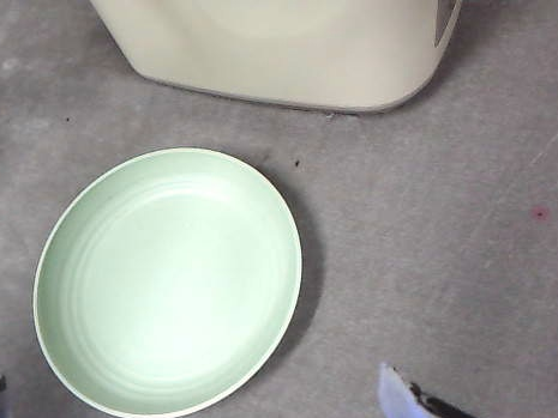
**I need the width of the plate at pixel x=168, y=282. Use cm. A rough figure will do.**
approx. 19 cm

**At what distance from the camera does the plate at pixel x=168, y=282 appear? Use cm. A rough figure will do.**
approx. 39 cm

